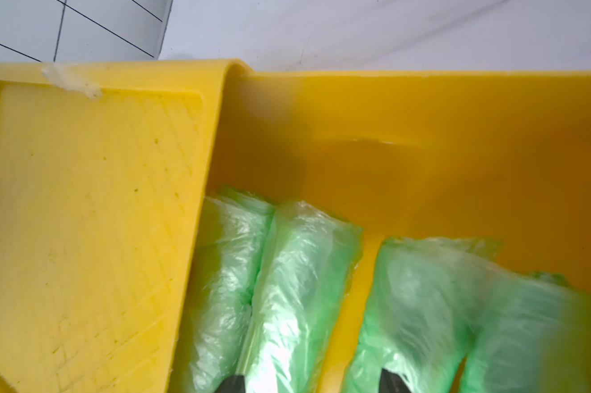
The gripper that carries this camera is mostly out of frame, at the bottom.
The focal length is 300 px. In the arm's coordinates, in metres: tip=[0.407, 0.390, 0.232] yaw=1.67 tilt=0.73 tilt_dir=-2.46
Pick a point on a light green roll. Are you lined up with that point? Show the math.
Light green roll: pixel (236, 217)
Spot straight below the gripper: (346, 363)
Error right in the picture ≈ -0.044 m
Error up in the picture ≈ 0.056 m
Picture right, in the arm's axes = (cos(yaw), sin(yaw)) = (cos(1.67), sin(1.67)) = (-0.099, 0.995)
Picture up, in the arm's axes = (-sin(yaw), cos(yaw)) = (-0.995, -0.099)
Move = error right × picture right + error up × picture up = -0.044 × (-0.099, 0.995) + 0.056 × (-0.995, -0.099) = (-0.051, -0.049) m
Target = tip + move = (0.407, 0.390) + (-0.051, -0.049) = (0.356, 0.341) m
Distance to move = √((-0.051)² + (-0.049)²) = 0.071 m
Lined up (within 0.02 m)? 0.071 ≥ 0.02, so no
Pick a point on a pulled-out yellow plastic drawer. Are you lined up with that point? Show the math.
Pulled-out yellow plastic drawer: pixel (84, 346)
Spot straight below the gripper: (346, 363)
Error right in the picture ≈ -0.111 m
Error up in the picture ≈ 0.002 m
Picture right, in the arm's axes = (cos(yaw), sin(yaw)) = (cos(1.67), sin(1.67)) = (-0.099, 0.995)
Picture up, in the arm's axes = (-sin(yaw), cos(yaw)) = (-0.995, -0.099)
Move = error right × picture right + error up × picture up = -0.111 × (-0.099, 0.995) + 0.002 × (-0.995, -0.099) = (0.009, -0.111) m
Target = tip + move = (0.407, 0.390) + (0.009, -0.111) = (0.416, 0.279) m
Distance to move = √(0.009² + (-0.111)²) = 0.111 m
Lined up (within 0.02 m)? 0.111 ≥ 0.02, so no
